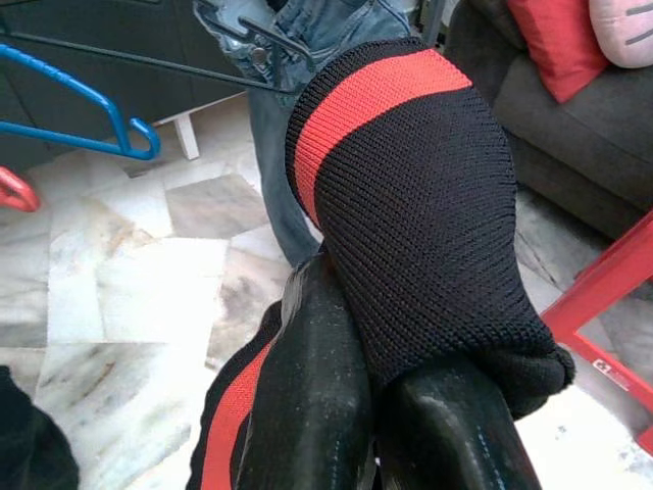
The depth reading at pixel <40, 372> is eighty-nine centimetres.
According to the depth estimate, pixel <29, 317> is ninety-seven centimetres from the camera.
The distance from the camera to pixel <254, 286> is one hundred four centimetres.
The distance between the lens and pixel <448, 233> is six centimetres.
